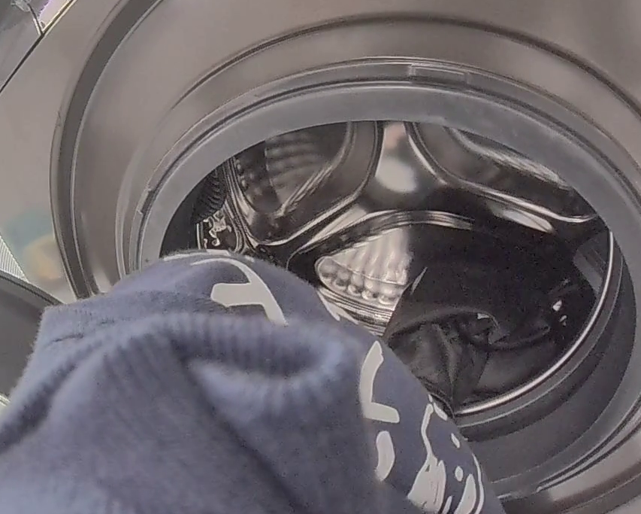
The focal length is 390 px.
Give me the depth of pixel (446,21). (in m) A rough figure will do.
0.13

From where this photo was taken, how far away is pixel (239,122) (m)? A rough figure will do.
0.17

Distance from camera to pixel (375,171): does it exceed 0.88 m?
no

Which of these two is further from the camera: pixel (487,98), pixel (527,303)?
pixel (527,303)

Estimate depth: pixel (51,39). (in m) A rough figure will do.
0.16

For this image, determine the depth of pixel (109,143). (in m) A rough figure will do.
0.20

